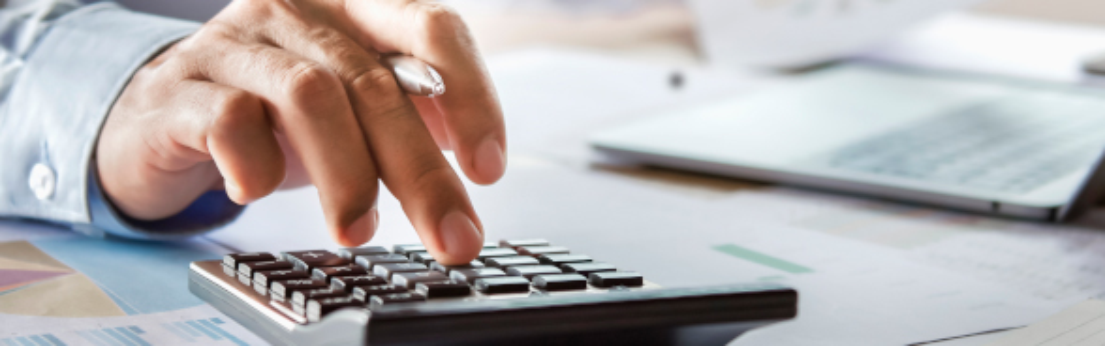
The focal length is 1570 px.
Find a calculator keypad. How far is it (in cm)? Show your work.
Location: (420, 277)
Edge pixels: (228, 273), (641, 277)
Apparent size = √((641 − 228)² + (277 − 273)²) = 413 px
Actual size ≈ 13.5 cm
Distance = focal length × actual size / apparent size = 1570 × 13.5 / 413 = 51.3 cm
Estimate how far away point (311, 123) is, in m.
0.547
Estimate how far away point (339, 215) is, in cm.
54.4
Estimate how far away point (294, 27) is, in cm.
60.3
